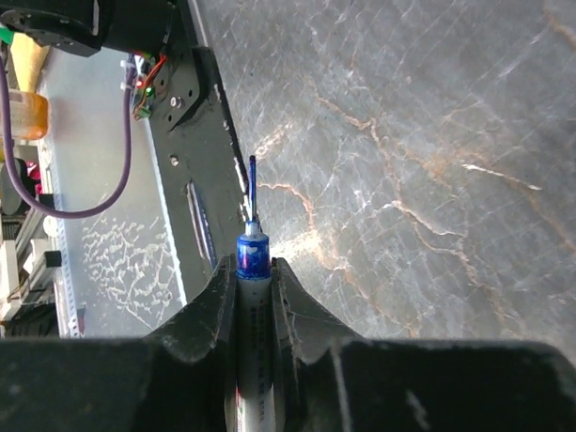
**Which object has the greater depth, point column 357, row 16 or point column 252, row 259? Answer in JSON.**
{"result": "point column 357, row 16"}

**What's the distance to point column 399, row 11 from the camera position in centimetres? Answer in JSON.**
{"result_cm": 21.7}

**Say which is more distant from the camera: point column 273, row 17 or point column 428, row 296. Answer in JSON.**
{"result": "point column 273, row 17"}

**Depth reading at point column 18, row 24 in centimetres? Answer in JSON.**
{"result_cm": 29.2}

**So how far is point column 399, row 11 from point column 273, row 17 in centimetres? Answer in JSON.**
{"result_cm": 10.3}

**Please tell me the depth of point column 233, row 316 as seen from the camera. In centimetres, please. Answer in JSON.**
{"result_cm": 9.6}

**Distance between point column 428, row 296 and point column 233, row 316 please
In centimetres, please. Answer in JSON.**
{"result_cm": 14.0}

